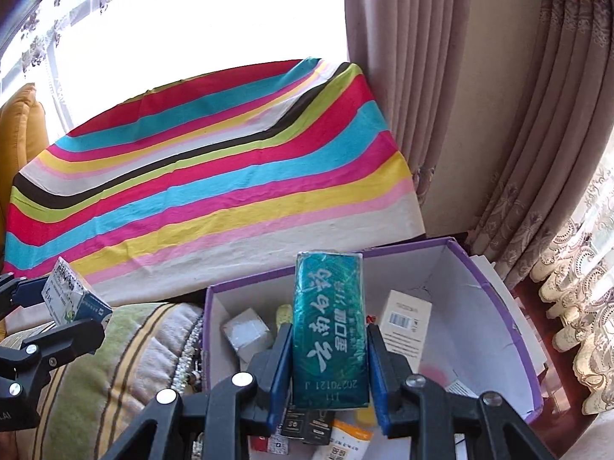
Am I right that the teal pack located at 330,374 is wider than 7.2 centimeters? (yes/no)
no
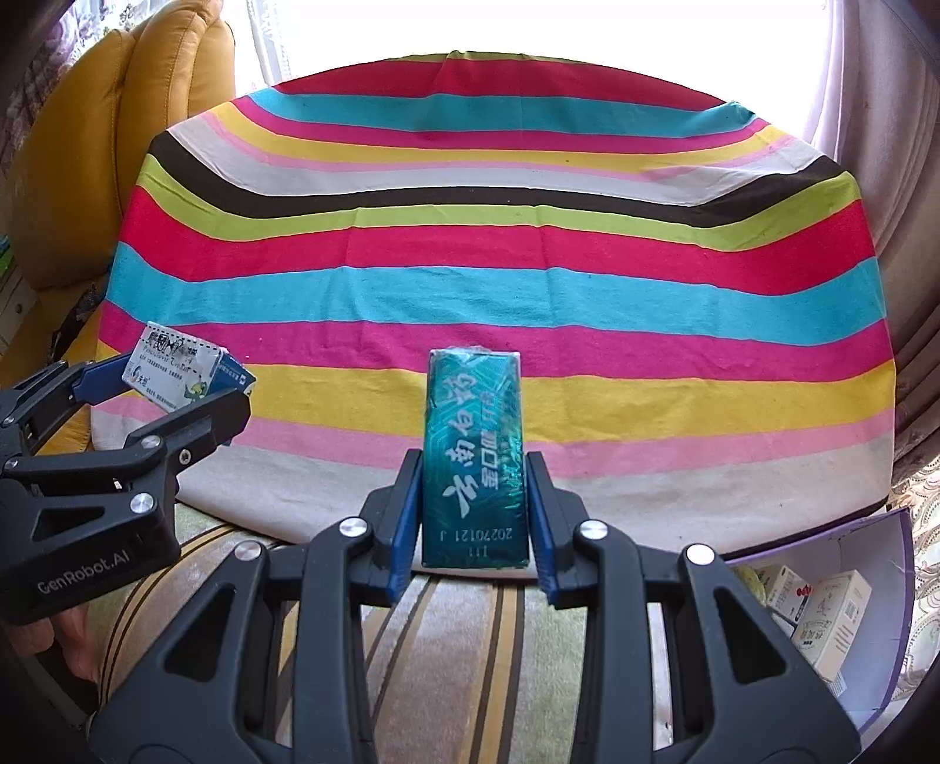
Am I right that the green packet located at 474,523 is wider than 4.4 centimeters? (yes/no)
no
